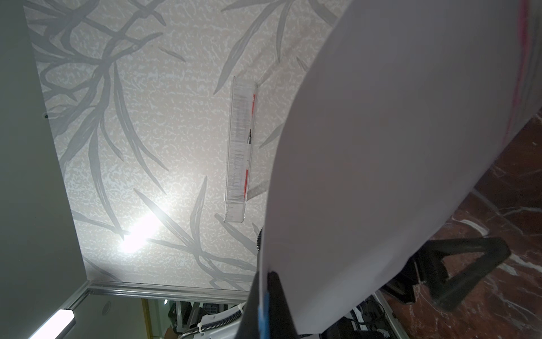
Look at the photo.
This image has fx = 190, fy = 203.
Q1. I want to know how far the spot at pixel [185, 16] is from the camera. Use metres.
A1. 0.493 m

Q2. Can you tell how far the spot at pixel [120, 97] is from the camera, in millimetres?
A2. 552 mm

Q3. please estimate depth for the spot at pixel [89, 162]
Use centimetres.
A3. 61.1 cm

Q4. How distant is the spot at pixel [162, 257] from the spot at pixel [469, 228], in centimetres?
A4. 84.5 cm

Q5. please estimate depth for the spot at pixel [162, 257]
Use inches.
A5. 28.4 in

